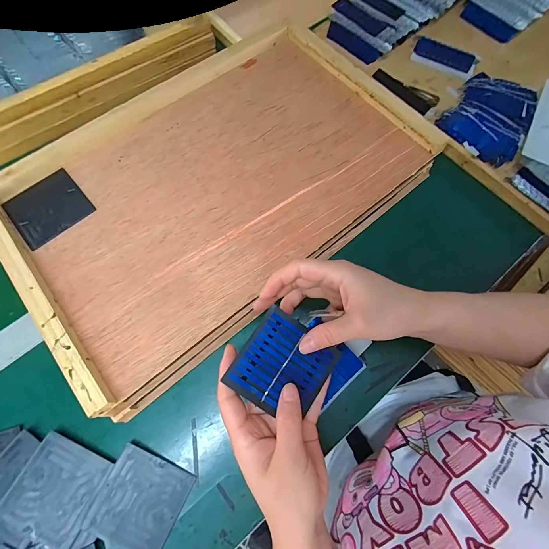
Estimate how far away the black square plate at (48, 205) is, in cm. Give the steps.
Opposite edges: (16, 230), (80, 188)
True size ≈ 8.9 cm
Size in pixels = √((80 - 16)² + (230 - 188)²) = 77 px
Focal length ≈ 310 px
Depth = focal length × true size / size in pixels = 310 × 8.9 / 77 = 35.8 cm
